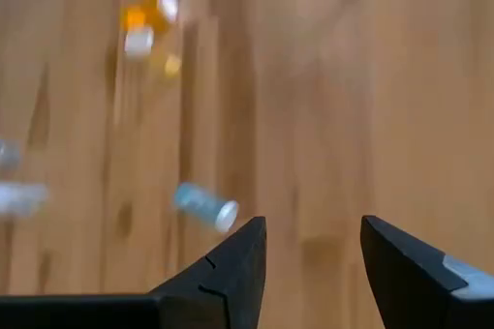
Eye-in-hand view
<question>State whether the light blue bottle located at [215, 209] appears left or right of the gripper.</question>
<answer>left</answer>
<question>please estimate depth for the light blue bottle located at [215, 209]</question>
<answer>318 millimetres</answer>
